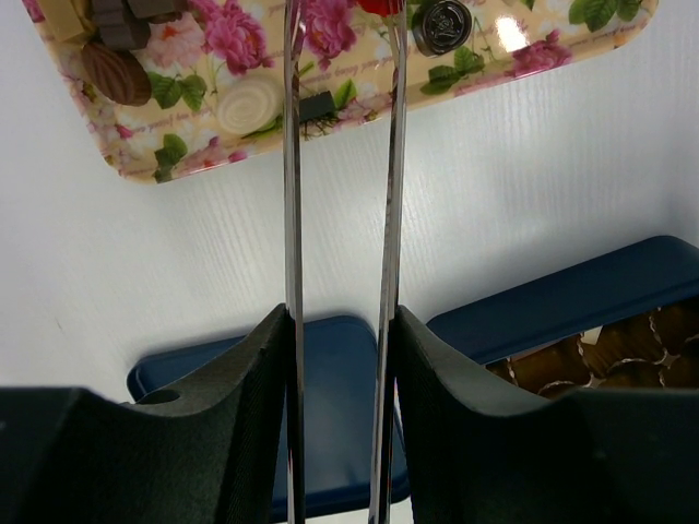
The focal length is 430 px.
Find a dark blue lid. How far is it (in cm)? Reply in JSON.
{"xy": [341, 343], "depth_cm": 30.1}
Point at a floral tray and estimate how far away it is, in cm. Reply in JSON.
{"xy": [200, 54], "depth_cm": 22.4}
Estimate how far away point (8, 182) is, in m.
0.256
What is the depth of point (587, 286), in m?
0.255
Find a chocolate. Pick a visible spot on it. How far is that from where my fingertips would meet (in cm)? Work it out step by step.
Where the fingertips would meet: at (340, 316), depth: about 14.9 cm
Chocolate: at (115, 71), depth: about 21.4 cm
Ahead = object depth - fingertip depth = 21.4 - 14.9 = 6.5 cm
Right of the fingertips: about -11.6 cm
Down from the fingertips: about -11.6 cm
Total distance = sqrt(ahead^2 + right^2 + down^2) = sqrt(6.5^2 + (-11.6)^2 + (-11.6)^2) = 17.6 cm
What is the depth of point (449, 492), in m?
0.069
